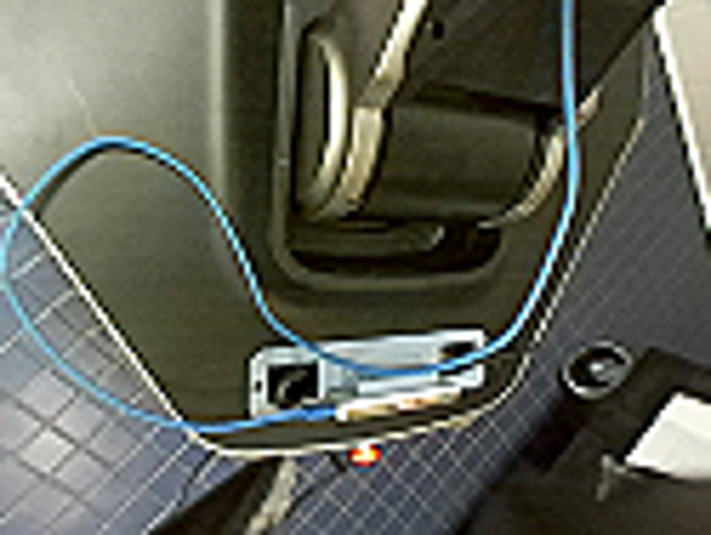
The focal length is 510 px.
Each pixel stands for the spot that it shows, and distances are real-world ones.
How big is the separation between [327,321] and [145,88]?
19.4 cm

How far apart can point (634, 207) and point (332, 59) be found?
994 millimetres

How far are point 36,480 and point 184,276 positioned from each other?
1.512 feet

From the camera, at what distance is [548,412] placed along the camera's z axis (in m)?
1.07

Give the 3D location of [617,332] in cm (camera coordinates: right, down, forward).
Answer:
(58.2, 14.6, 113.4)

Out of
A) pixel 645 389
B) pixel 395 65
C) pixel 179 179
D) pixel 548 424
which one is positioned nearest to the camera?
pixel 395 65

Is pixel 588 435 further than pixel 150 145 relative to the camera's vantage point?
Yes

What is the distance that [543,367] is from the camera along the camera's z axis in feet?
3.38

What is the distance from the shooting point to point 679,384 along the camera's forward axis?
0.86 m

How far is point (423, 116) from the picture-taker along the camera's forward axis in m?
0.29

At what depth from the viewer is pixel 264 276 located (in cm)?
34.6

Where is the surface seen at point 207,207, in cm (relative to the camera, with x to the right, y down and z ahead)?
(-9.5, -3.8, 32.9)

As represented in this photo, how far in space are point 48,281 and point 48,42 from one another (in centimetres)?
36.5

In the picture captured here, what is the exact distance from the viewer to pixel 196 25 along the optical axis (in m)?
0.32

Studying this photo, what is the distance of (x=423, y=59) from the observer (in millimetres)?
263

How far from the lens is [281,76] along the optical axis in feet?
1.01

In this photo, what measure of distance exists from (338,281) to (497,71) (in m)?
0.16

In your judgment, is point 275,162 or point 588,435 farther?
point 588,435

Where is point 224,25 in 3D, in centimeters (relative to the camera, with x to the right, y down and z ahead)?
(-8.3, -15.3, 32.5)

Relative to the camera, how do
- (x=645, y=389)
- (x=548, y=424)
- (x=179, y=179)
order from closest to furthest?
(x=179, y=179)
(x=645, y=389)
(x=548, y=424)

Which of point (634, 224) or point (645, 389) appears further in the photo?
point (634, 224)

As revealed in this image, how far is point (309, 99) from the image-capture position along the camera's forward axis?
310 mm

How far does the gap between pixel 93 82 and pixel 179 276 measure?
0.401ft
